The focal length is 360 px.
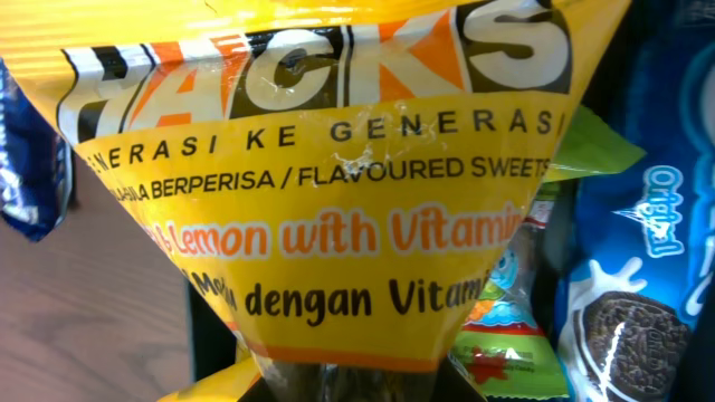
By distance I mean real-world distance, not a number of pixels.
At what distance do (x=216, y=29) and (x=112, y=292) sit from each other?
0.836ft

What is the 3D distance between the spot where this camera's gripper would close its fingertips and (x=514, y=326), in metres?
0.088

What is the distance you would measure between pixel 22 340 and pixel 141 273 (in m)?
0.160

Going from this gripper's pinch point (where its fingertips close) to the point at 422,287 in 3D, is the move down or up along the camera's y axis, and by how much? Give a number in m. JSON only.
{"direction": "up", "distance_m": 0.021}

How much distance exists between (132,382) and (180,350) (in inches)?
2.56

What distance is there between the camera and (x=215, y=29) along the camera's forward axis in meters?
0.074

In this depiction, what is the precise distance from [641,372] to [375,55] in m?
0.149

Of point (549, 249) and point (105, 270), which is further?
point (105, 270)

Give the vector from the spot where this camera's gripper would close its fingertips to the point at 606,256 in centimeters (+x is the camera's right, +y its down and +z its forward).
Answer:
(9.1, -1.4, 3.5)

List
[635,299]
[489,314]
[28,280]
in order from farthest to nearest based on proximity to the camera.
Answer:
1. [28,280]
2. [489,314]
3. [635,299]

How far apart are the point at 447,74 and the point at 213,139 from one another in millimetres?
44

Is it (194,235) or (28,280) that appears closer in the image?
(194,235)

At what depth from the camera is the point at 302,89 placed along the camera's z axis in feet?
0.225

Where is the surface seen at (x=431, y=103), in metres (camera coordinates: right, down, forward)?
(0.013, -0.017, 0.062)

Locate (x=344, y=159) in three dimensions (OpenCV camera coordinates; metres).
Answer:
(-0.002, -0.007, 0.061)

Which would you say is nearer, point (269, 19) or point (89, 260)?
point (269, 19)

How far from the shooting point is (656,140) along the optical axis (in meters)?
0.113

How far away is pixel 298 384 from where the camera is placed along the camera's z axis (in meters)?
0.060

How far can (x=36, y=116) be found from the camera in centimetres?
20.9

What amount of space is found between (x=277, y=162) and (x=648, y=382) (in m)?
0.157

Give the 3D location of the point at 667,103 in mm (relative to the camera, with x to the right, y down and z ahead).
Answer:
(96, -29, 110)

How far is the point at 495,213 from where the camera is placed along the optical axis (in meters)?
0.061

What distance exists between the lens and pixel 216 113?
0.069 meters

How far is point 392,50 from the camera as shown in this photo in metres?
0.069

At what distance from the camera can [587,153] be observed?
0.115m

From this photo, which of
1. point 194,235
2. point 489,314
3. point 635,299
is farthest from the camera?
point 489,314

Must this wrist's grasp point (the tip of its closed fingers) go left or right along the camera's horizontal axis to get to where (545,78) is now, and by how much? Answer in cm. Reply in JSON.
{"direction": "right", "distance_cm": 3.4}
